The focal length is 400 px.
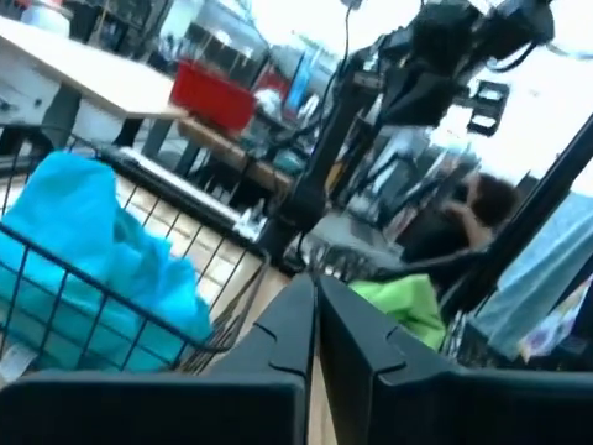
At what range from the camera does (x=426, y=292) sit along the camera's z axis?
2.030 ft

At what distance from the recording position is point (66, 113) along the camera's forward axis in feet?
4.937

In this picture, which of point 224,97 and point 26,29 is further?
point 224,97

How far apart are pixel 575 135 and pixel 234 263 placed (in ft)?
2.109

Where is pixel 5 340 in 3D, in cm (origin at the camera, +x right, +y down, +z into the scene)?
(-23.0, 9.3, 30.4)

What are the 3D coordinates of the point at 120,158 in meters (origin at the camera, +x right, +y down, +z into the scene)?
(-0.353, -0.127, 0.788)

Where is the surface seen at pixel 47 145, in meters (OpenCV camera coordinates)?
(-0.388, -0.120, 0.605)

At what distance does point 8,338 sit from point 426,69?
0.464 meters

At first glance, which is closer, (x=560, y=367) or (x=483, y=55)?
(x=483, y=55)

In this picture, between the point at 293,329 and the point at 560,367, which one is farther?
the point at 560,367

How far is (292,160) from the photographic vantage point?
2145 millimetres

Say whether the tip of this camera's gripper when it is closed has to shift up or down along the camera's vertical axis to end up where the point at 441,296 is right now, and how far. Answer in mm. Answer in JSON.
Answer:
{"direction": "down", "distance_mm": 124}

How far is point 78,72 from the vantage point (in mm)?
1477

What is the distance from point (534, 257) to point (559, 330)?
22.21 inches

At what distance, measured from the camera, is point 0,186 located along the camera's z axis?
50.6 centimetres

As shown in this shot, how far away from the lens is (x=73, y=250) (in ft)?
1.005

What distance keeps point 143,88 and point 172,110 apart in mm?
280

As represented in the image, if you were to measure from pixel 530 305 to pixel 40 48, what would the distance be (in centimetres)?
321.4

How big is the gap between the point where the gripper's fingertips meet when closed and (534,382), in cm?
7.5

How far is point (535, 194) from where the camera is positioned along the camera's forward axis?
74.0 cm

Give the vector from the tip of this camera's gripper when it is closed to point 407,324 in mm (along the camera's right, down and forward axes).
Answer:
(154, 128, 474)

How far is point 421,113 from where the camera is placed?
43.5cm

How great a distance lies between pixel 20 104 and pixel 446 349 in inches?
157.09

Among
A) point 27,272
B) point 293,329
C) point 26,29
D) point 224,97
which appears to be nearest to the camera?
point 293,329

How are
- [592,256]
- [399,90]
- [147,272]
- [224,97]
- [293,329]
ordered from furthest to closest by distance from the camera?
[592,256]
[224,97]
[399,90]
[147,272]
[293,329]

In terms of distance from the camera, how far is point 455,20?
0.404 metres

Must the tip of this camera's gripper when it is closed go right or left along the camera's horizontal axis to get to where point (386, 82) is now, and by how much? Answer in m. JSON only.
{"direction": "right", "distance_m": 0.093}
